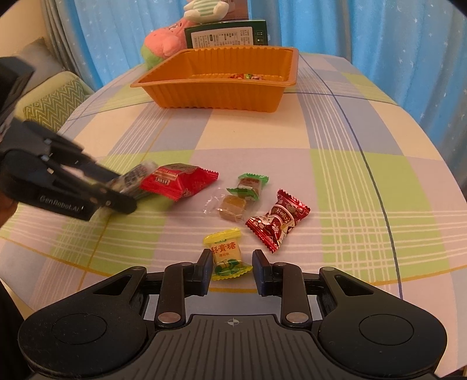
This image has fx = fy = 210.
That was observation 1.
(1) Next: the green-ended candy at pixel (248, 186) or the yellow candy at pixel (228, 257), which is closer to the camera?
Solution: For the green-ended candy at pixel (248, 186) versus the yellow candy at pixel (228, 257), closer to the camera is the yellow candy.
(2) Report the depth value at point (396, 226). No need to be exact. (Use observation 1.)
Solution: Measured from the camera, point (396, 226) is 17 centimeters away.
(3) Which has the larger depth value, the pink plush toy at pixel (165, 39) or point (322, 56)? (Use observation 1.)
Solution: Looking at the pink plush toy at pixel (165, 39) and point (322, 56), the one further back is point (322, 56).
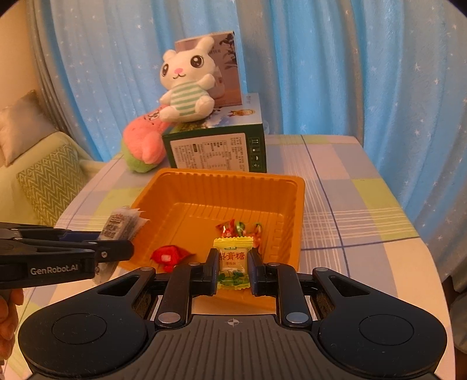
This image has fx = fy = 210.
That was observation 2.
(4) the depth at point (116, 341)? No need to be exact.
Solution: The z-distance from the camera to point (116, 341) is 4 centimeters.
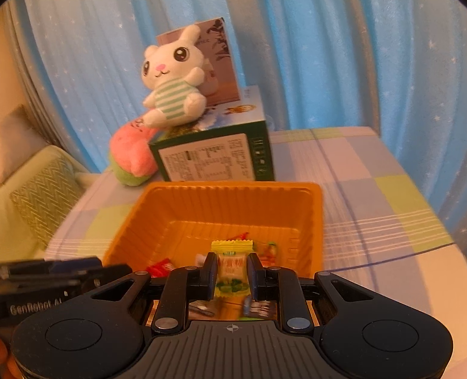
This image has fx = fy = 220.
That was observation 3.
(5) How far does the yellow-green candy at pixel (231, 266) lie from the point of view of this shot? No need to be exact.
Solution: From the viewpoint of this photo, the yellow-green candy at pixel (231, 266) is 14 centimeters away.
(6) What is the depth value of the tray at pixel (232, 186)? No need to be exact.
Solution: The camera sees the tray at pixel (232, 186) at a depth of 31 centimeters.
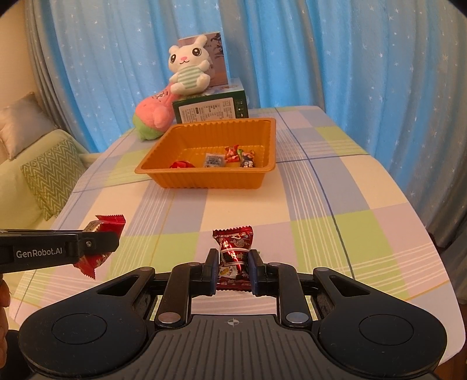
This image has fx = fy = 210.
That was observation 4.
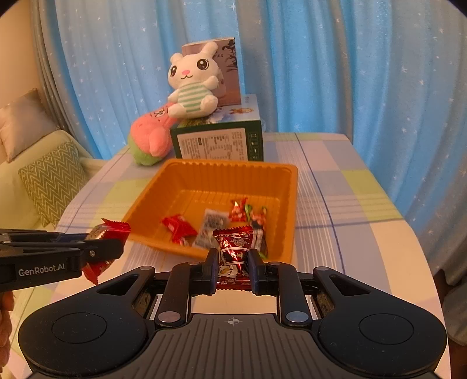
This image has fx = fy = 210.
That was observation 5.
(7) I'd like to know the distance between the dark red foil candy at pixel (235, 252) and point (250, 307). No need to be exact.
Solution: Going straight from the dark red foil candy at pixel (235, 252) to point (250, 307) covers 17 centimeters.
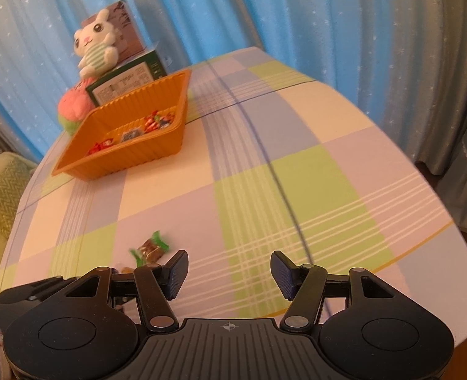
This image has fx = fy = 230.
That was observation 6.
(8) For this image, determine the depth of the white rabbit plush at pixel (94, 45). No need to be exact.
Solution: The picture puts the white rabbit plush at pixel (94, 45) at a depth of 41 centimeters.
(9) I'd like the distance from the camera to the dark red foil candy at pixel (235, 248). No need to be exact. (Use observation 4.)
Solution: The camera depth at the dark red foil candy at pixel (235, 248) is 15 centimeters.
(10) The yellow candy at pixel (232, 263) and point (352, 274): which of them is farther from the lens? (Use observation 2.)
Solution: For the yellow candy at pixel (232, 263) versus point (352, 274), the deeper object is point (352, 274).
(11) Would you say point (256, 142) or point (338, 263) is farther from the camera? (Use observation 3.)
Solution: Between point (256, 142) and point (338, 263), the one lying at greater depth is point (256, 142).
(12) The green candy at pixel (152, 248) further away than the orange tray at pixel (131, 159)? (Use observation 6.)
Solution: nope
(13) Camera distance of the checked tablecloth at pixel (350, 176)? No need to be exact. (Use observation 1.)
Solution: Seen from the camera, the checked tablecloth at pixel (350, 176) lies at a depth of 22 centimeters.
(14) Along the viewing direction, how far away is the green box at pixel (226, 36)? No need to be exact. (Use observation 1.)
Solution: The picture puts the green box at pixel (226, 36) at a depth of 42 centimeters.
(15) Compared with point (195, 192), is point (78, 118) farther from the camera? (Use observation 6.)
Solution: yep
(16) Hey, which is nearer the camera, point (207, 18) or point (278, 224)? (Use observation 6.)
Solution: Between point (207, 18) and point (278, 224), the one that comes first in depth is point (278, 224).
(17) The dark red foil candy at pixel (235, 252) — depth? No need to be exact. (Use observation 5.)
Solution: The dark red foil candy at pixel (235, 252) appears at a camera distance of 14 centimeters.
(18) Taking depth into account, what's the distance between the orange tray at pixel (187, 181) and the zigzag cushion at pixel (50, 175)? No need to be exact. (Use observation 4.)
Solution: The vector from the orange tray at pixel (187, 181) to the zigzag cushion at pixel (50, 175) has a length of 109 centimeters.
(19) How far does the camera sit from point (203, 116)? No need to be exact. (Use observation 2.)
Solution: The distance from the camera to point (203, 116) is 41 centimeters.
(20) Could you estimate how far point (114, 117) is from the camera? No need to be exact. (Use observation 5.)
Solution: From the lens, point (114, 117) is about 103 centimeters away.
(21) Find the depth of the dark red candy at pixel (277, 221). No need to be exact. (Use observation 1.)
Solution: The distance between the lens and the dark red candy at pixel (277, 221) is 17 centimeters.
